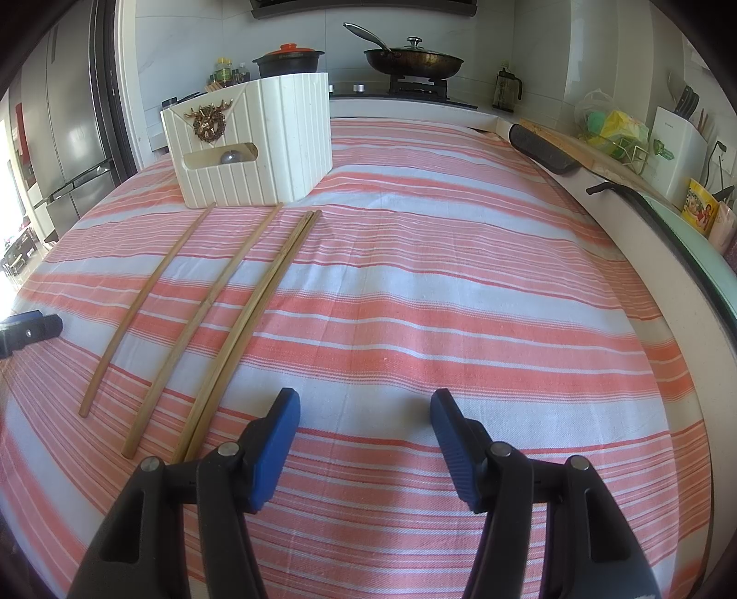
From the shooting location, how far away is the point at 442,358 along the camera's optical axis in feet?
0.445

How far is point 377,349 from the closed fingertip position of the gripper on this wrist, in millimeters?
24

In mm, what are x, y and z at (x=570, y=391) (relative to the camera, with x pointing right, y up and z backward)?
(112, -39, -119)

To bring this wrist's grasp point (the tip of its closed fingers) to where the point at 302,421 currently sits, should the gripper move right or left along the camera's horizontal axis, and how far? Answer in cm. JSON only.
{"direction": "left", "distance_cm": 2.8}

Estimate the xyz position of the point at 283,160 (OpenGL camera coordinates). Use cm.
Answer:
(-6.9, 13.8, -21.2)

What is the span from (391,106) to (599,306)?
2.081 feet

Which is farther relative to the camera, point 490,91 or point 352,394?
point 490,91

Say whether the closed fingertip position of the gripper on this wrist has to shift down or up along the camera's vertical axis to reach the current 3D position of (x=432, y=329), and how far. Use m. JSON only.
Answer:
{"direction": "up", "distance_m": 0.031}

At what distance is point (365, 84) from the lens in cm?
89.0

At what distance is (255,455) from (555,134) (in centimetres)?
57.6

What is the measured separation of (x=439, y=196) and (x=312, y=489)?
0.861 feet

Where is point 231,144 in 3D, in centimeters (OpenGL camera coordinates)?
(-11.8, 15.5, -19.9)

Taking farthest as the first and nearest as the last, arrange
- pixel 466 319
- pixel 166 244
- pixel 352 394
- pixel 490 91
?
pixel 490 91 → pixel 166 244 → pixel 466 319 → pixel 352 394

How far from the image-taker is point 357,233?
8.20 inches

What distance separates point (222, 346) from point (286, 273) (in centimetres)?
6.5

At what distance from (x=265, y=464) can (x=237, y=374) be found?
0.069 m

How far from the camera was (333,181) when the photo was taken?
0.902 feet

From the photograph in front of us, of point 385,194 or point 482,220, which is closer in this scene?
point 482,220

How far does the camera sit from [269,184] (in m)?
0.227

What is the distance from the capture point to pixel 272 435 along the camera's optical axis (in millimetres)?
82

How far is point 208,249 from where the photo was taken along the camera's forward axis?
0.202 metres

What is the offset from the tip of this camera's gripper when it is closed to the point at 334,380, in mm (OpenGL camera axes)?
(-15, 7, 0)

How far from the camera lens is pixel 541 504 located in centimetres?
8.5

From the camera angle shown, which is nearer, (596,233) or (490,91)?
(596,233)

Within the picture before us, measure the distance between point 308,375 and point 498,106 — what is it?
1.225m

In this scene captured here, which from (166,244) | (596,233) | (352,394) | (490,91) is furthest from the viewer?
(490,91)

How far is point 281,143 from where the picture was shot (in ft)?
0.655
